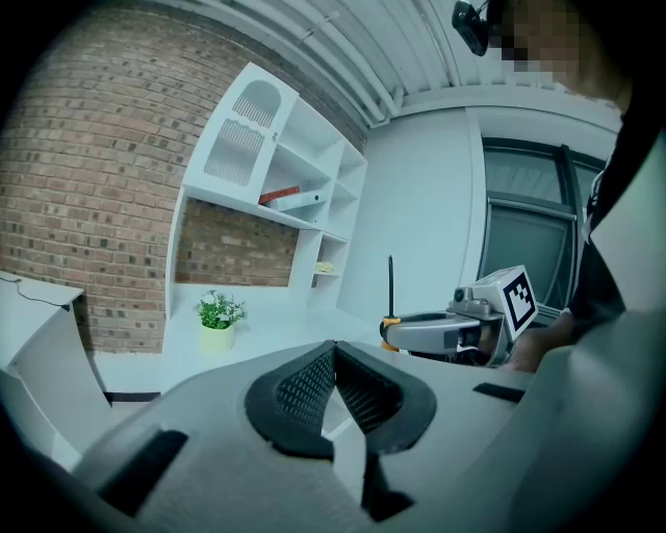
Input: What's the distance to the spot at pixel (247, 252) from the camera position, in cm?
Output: around 90.8 cm
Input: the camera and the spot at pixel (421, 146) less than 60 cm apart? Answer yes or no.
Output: no
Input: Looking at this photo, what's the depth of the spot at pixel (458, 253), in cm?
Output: around 89.6 cm
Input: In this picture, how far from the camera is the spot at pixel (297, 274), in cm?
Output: around 102.0 cm
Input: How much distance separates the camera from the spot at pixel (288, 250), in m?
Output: around 1.128 m
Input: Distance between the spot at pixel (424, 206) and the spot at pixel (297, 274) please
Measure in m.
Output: around 1.061 m
